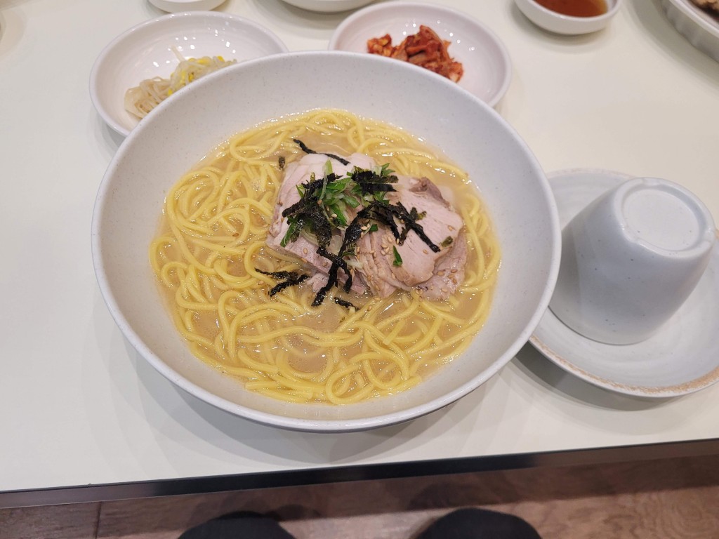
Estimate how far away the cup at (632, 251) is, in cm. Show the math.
Edges: (632, 178), (632, 344)
Physical size ≈ 9.0 cm
Size in the image = 344 - 178 = 166 px
Focal length ≈ 540 px
Depth = focal length · physical size / size in the image = 540 · 9.0 / 166 = 29.3 cm
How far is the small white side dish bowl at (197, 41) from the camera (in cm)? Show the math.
Edges: (101, 118), (268, 30)
Physical size ≈ 13.2 cm
Size in the image = √((268 - 101)² + (118 - 30)²) = 189 px
Depth = focal length · physical size / size in the image = 540 · 13.2 / 189 = 37.7 cm
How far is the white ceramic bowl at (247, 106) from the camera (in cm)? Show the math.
Edges: (90, 241), (559, 241)
Physical size ≈ 25.4 cm
Size in the image = 559 - 90 = 469 px
Depth = focal length · physical size / size in the image = 540 · 25.4 / 469 = 29.2 cm
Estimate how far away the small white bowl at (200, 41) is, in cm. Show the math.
Edges: (99, 115), (265, 28)
Physical size ≈ 13.0 cm
Size in the image = √((265 - 99)² + (115 - 28)²) = 187 px
Depth = focal length · physical size / size in the image = 540 · 13.0 / 187 = 37.5 cm
